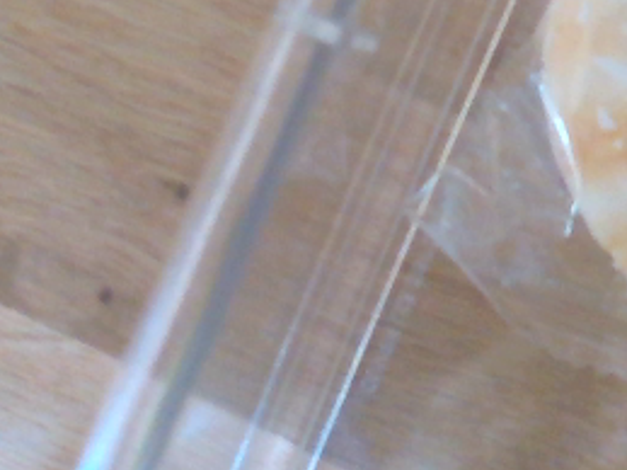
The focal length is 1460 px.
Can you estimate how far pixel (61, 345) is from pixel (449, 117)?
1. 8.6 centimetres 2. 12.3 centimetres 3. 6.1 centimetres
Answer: 3. 6.1 centimetres
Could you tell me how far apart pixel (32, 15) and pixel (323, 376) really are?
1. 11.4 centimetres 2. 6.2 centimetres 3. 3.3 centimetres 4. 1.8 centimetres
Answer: 2. 6.2 centimetres
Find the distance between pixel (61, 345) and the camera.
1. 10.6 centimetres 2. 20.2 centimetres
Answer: 2. 20.2 centimetres
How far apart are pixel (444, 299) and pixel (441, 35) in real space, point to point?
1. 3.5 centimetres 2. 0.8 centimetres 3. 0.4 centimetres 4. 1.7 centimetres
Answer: 1. 3.5 centimetres
